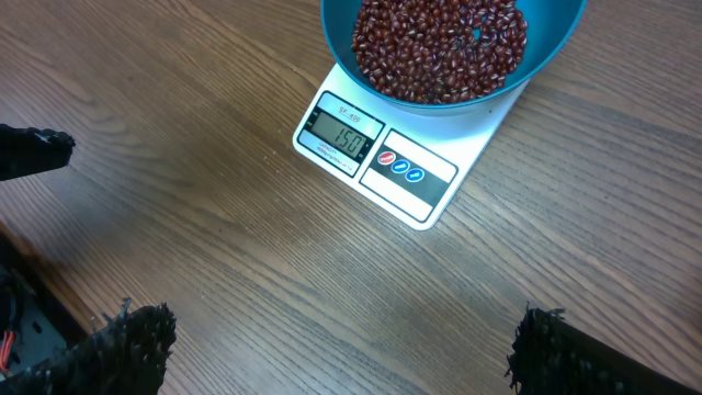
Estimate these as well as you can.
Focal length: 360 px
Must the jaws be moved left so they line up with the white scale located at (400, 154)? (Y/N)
N

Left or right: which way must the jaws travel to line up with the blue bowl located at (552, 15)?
Right, I think.

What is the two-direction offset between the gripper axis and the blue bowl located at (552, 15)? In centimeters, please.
To line the gripper up with the blue bowl located at (552, 15) in its own frame, it should move 13.9 centimeters to the right and 8.3 centimeters up.

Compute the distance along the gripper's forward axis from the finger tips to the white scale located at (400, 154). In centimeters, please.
22.2 centimeters more.

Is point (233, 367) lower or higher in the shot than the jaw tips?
Point (233, 367) is lower in the shot.

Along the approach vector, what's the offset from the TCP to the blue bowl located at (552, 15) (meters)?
Approximately 0.201 meters.

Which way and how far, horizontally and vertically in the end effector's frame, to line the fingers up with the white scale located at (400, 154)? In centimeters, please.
You'd move 4.4 centimeters to the right and 2.3 centimeters down.

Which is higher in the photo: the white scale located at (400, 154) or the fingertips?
In the photo, the white scale located at (400, 154) appears higher than the fingertips.

